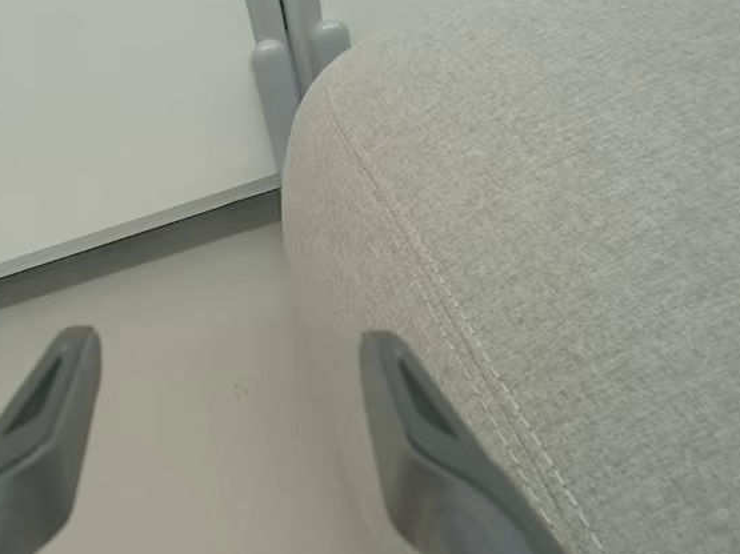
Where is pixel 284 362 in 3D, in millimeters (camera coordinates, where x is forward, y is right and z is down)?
(653, -84, 87)

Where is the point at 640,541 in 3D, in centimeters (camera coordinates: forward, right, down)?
(17.6, 6.4, 6.5)

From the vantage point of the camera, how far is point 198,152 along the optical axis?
2.368ft

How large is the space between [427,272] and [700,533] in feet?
0.399

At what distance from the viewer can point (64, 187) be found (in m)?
0.686

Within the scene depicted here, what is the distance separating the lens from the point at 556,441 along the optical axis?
200 mm

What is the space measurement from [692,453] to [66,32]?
62.3 centimetres

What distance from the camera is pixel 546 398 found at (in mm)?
209

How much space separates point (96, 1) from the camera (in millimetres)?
591

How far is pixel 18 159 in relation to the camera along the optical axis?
2.123 ft

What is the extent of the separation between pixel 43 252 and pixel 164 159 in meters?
0.189

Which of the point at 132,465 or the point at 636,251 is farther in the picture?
the point at 132,465

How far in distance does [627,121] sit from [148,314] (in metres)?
0.579

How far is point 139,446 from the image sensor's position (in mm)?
594

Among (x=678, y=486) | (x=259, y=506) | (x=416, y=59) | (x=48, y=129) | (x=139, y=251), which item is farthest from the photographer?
(x=139, y=251)

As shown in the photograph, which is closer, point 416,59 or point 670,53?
point 670,53

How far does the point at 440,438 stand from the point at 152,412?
0.589m

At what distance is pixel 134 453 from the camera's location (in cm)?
58.7

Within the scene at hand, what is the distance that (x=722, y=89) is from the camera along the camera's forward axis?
266 millimetres

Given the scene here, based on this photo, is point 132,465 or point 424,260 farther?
point 132,465

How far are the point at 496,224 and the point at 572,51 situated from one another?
0.104m

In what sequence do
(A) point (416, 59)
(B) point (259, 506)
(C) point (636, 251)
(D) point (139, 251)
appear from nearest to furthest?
(C) point (636, 251) → (A) point (416, 59) → (B) point (259, 506) → (D) point (139, 251)

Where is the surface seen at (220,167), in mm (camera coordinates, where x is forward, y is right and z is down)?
(745, -170, -128)
